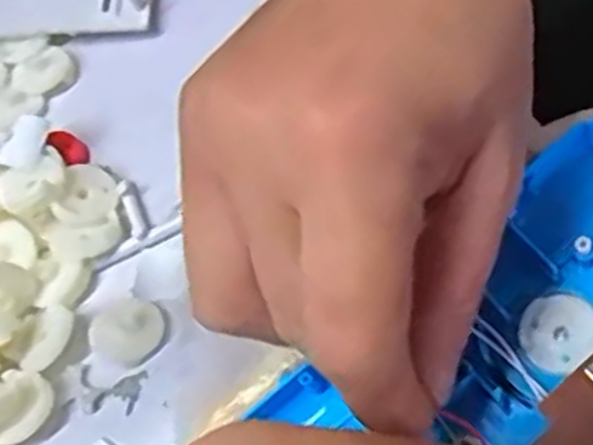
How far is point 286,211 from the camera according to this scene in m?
0.18

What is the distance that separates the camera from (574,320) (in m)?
0.23

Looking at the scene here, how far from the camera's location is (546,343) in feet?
0.77

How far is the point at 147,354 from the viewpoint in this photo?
30.8cm

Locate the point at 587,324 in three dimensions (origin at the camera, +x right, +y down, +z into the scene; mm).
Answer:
(84, 30, 234)

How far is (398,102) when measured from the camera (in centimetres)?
17.0

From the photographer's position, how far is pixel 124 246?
32.5cm

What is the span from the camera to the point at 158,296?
12.50 inches

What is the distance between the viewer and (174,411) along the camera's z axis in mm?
296

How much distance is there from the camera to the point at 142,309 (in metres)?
0.31
